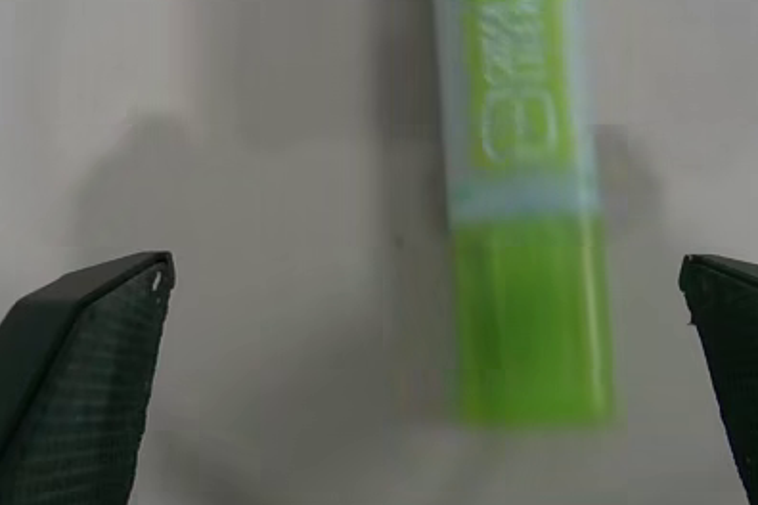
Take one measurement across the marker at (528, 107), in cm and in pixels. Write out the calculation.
Real size ≈ 2.2 cm
Edges: (442, 113), (587, 104)
Size in pixels = √((587 − 442)² + (113 − 104)²) = 145 px
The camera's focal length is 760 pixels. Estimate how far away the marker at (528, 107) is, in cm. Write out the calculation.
Distance = focal length × real size / size in pixels = 760 × 2.2 / 145 = 11.5 cm
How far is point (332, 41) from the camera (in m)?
0.13
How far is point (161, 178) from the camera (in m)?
0.13
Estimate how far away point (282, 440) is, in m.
0.12
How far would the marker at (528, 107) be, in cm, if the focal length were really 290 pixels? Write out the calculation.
Distance = focal length × real size / size in pixels = 290 × 2.2 / 145 = 4.4 cm
